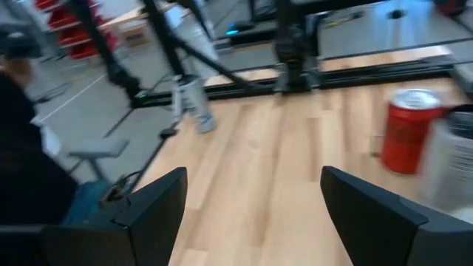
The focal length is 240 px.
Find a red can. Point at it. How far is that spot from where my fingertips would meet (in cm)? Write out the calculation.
Where the fingertips would meet: at (258, 175), depth ≈ 10.9 cm
Red can: at (414, 108), depth ≈ 30.1 cm
Ahead = object depth - fingertip depth = 30.1 - 10.9 = 19.2 cm
Right of the fingertips ≈ 21.7 cm
Down from the fingertips ≈ -5.2 cm
Total distance = √(ahead² + right² + down²) = √(19.2² + 21.7² + (-5.2)²) = 29.4 cm
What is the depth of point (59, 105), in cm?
377.4
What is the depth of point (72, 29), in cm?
475.0
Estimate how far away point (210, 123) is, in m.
0.669
